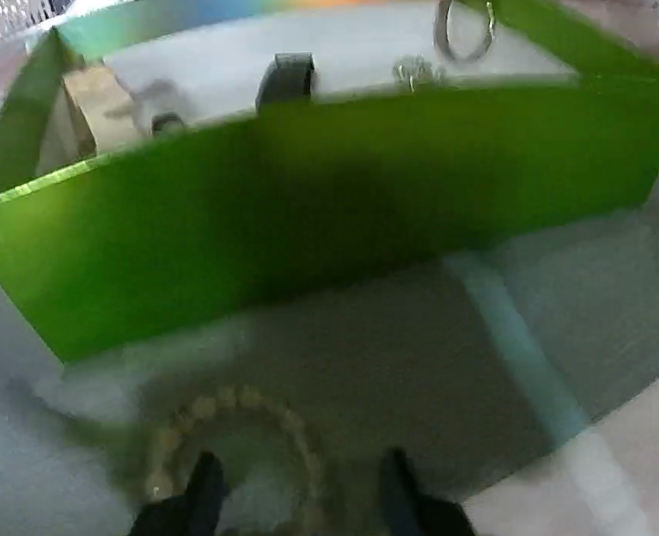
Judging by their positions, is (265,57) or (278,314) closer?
(278,314)

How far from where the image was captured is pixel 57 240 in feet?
0.354

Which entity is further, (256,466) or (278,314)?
(278,314)

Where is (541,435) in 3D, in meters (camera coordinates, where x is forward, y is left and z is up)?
(0.127, -0.066, -0.048)

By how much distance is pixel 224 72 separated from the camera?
0.915 ft

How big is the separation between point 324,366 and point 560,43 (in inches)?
8.89

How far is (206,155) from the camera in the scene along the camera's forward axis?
109 mm

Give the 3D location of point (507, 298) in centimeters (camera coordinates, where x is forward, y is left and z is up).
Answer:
(16.2, -6.5, -0.9)

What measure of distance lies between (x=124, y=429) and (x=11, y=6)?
4.992m

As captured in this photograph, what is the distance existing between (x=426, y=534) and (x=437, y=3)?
337 mm

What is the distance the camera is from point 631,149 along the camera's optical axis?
0.164m

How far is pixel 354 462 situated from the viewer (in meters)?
0.122

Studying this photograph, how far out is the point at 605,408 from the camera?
13.2 cm

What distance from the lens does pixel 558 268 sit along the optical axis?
17.3 centimetres

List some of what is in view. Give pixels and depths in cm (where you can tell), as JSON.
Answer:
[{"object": "box", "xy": [312, 240], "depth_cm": 14.3}, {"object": "pale bracelet", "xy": [242, 470]}]

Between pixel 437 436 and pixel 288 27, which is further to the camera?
pixel 288 27

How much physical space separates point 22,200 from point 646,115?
8.37 inches

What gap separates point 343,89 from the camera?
269mm
